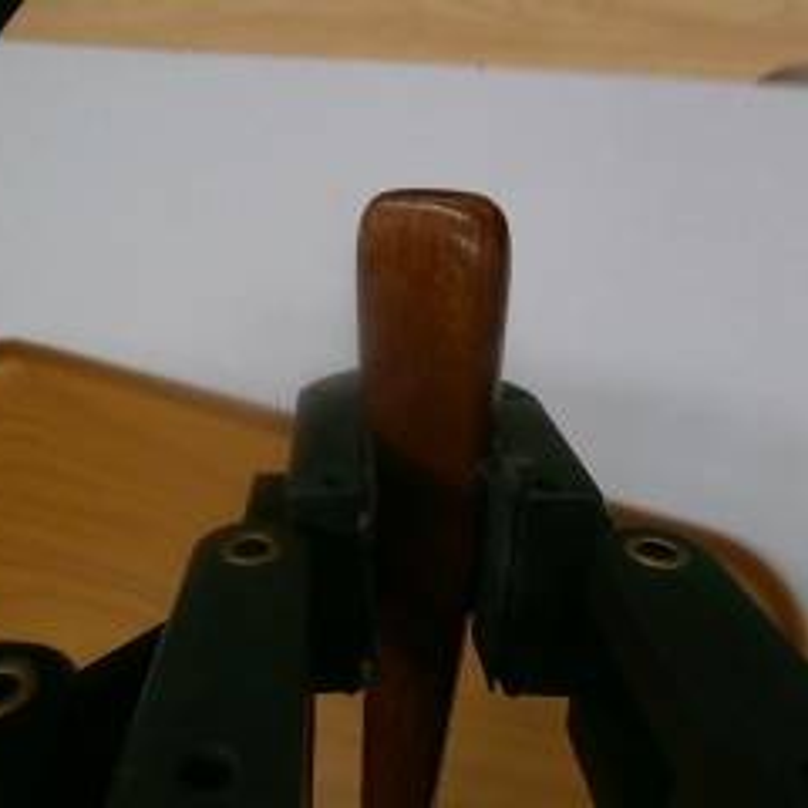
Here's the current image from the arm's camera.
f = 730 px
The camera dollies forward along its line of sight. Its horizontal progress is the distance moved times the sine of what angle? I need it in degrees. 29 degrees
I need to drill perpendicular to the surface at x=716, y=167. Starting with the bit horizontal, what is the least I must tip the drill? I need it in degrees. 90 degrees
